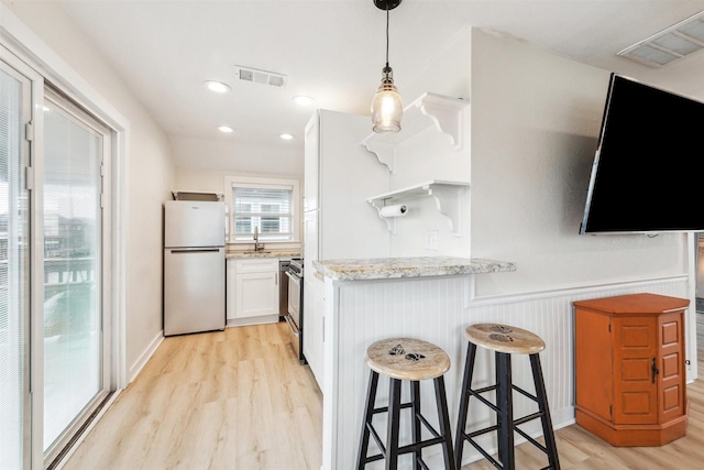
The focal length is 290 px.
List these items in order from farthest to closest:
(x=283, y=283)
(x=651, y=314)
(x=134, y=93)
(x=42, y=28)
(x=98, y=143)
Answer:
1. (x=283, y=283)
2. (x=134, y=93)
3. (x=98, y=143)
4. (x=651, y=314)
5. (x=42, y=28)

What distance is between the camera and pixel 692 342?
237 cm

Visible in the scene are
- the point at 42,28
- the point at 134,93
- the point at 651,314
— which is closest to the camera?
the point at 42,28

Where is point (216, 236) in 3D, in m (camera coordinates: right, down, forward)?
(-1.64, 0.01, 3.49)

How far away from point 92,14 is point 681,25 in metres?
3.24

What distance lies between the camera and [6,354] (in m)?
1.21

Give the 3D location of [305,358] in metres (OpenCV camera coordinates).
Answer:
(-0.43, 1.14, 2.69)

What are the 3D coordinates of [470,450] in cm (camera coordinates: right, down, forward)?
(64, 117, 157)

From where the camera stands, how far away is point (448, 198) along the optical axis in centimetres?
165

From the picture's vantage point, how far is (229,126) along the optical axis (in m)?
3.23

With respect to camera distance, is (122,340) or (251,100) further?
(251,100)

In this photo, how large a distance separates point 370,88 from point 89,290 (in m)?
2.54

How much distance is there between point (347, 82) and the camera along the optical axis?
90.0 inches

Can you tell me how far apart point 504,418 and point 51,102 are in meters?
2.74

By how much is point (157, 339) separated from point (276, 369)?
1.50 metres

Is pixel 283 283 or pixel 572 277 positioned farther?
pixel 283 283

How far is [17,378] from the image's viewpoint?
126 cm

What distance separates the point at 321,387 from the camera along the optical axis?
2.21 m

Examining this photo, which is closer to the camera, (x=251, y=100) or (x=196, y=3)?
(x=196, y=3)

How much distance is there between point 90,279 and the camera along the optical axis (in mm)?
1980

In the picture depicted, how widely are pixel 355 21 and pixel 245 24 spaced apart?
2.06ft

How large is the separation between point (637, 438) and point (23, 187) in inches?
134

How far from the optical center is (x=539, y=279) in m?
1.82
